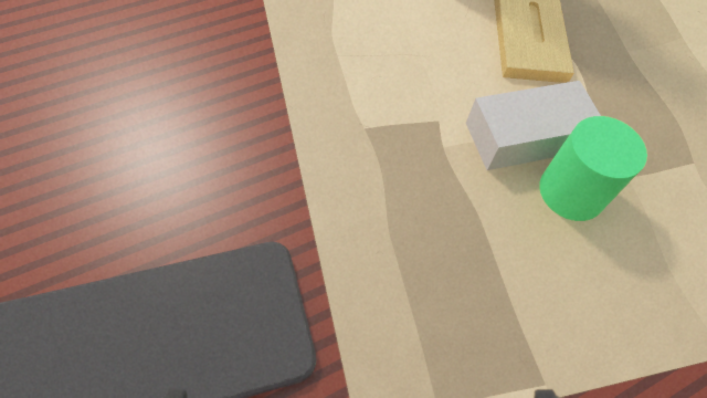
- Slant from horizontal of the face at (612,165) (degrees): 0°
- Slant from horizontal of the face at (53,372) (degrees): 0°
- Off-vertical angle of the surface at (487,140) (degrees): 0°
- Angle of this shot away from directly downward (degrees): 30°
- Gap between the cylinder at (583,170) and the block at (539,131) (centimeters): 0.6 centimetres
